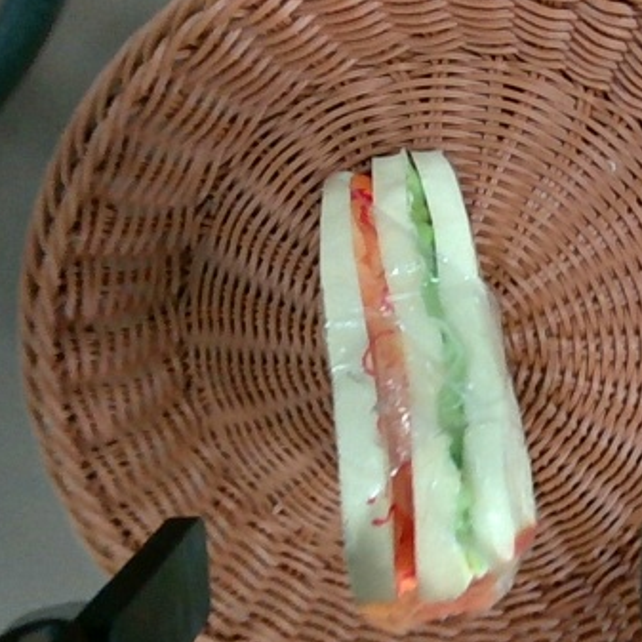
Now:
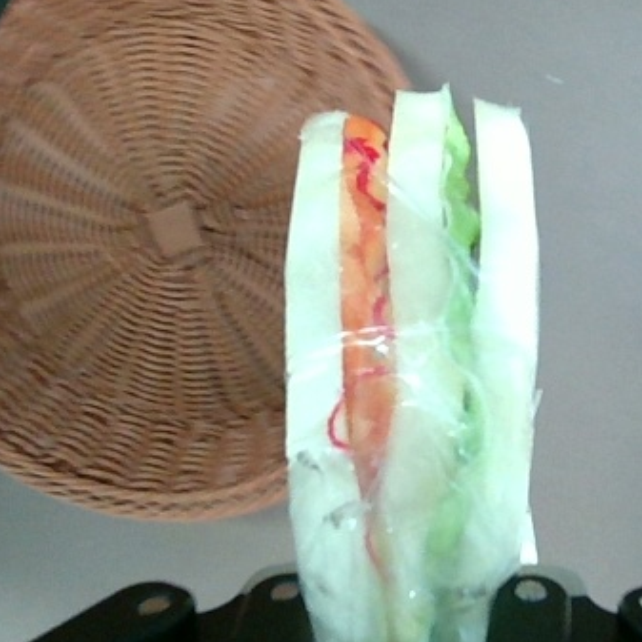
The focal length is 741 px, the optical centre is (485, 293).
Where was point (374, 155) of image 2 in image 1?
moved
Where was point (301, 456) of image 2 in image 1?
moved
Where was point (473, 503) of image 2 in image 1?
moved
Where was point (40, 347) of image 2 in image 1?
[228, 469]
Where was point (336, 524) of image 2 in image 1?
moved
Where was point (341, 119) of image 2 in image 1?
moved
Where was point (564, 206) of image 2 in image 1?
out of view
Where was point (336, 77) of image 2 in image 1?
out of view
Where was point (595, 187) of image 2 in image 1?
out of view
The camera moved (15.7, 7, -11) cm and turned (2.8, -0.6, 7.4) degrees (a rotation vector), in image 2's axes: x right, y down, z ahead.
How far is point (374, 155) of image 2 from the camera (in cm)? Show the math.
In image 1: it moved, so can't triangulate
Depth ≈ 16.3 cm
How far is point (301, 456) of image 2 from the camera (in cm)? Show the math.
In image 1: it moved, so can't triangulate
Depth ≈ 12.6 cm
